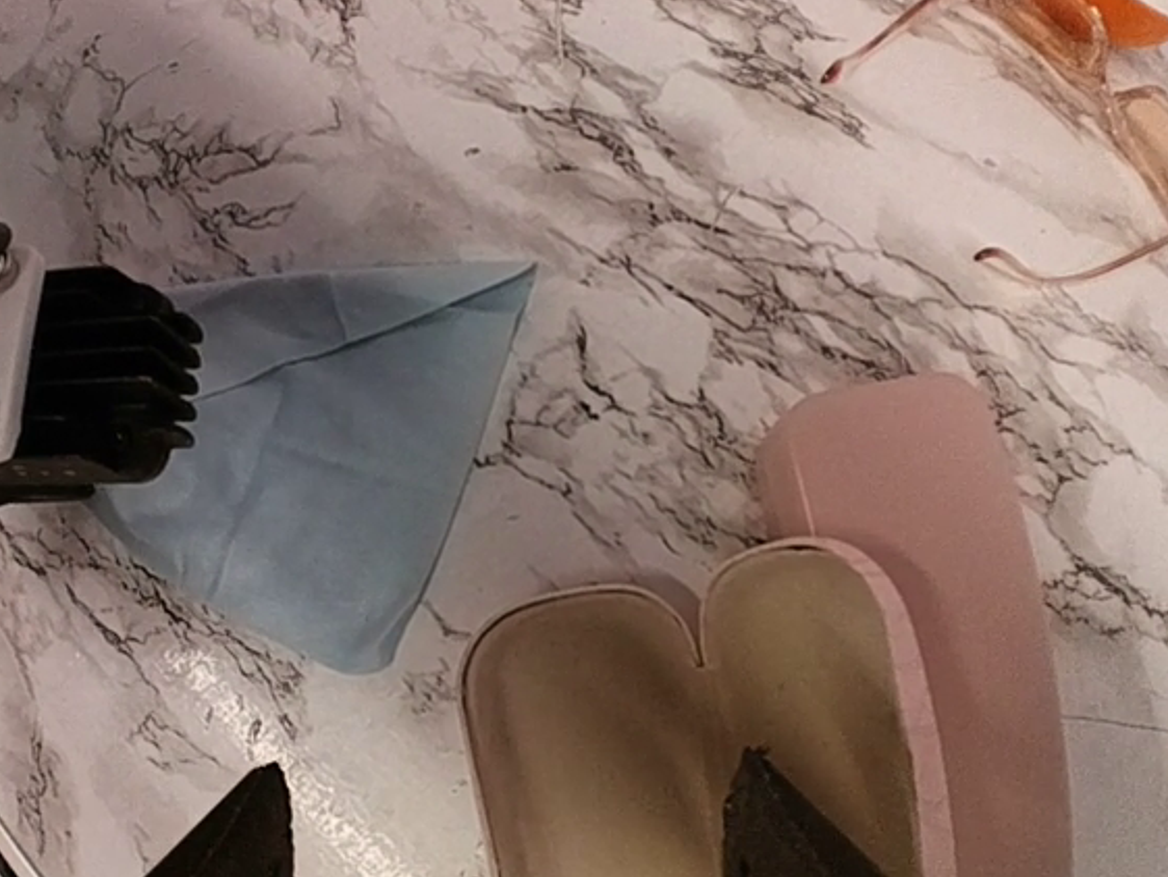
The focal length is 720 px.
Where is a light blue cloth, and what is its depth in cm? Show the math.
Pixel: (302, 520)
Edge pixels: (233, 617), (364, 270)
Size in pixels = √((364 - 233)² + (617 - 270)²) = 371 px
Real size ≈ 11.3 cm
Distance from the camera = focal length × real size / size in pixels = 720 × 11.3 / 371 = 21.9 cm
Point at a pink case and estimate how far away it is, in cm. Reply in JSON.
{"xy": [894, 470], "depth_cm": 16.1}
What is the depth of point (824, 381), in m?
0.20
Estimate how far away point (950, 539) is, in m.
0.15
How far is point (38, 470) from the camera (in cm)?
10.0
